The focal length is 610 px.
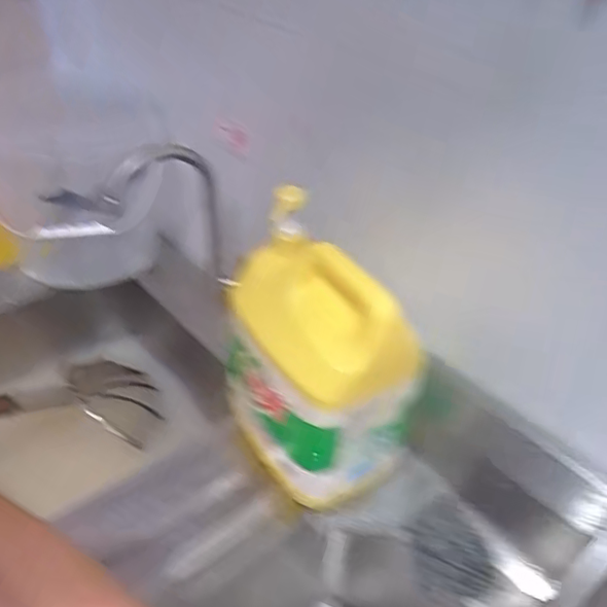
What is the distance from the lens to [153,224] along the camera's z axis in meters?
1.057

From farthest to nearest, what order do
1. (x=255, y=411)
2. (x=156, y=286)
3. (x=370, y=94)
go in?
(x=156, y=286) > (x=255, y=411) > (x=370, y=94)

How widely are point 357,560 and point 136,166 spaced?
0.577 meters

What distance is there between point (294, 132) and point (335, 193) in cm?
9.6

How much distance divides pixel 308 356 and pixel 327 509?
0.642ft

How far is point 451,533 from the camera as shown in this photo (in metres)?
0.623

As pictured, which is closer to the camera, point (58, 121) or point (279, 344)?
point (279, 344)

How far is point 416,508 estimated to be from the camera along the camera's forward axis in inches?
25.71

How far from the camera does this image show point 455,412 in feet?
2.042

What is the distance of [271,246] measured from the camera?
64.0 cm

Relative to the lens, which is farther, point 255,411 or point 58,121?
point 58,121

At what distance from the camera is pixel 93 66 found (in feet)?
3.417

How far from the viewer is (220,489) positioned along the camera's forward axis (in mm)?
693

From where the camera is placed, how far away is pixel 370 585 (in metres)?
0.781

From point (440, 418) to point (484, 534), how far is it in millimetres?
129

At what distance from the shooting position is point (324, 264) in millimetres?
568

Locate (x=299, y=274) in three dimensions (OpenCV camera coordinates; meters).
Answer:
(-0.004, -0.029, 0.593)

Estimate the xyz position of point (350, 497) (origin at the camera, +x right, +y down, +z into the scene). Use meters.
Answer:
(0.050, 0.206, 0.643)

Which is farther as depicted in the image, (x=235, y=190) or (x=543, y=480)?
(x=235, y=190)

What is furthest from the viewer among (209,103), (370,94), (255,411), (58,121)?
(58,121)

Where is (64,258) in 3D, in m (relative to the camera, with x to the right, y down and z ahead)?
(-0.377, -0.071, 0.955)

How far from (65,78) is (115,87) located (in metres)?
0.119

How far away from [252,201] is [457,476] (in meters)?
0.488
